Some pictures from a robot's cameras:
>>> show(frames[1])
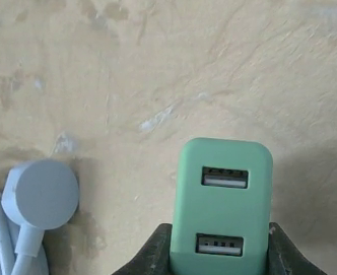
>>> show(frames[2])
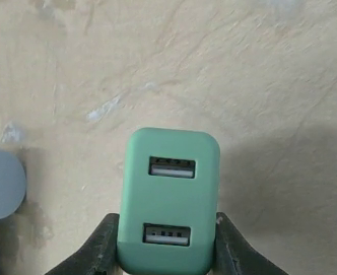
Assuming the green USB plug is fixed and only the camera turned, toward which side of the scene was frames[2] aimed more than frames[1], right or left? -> right
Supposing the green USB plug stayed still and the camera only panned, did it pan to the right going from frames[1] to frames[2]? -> yes
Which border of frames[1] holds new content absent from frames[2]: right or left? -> left
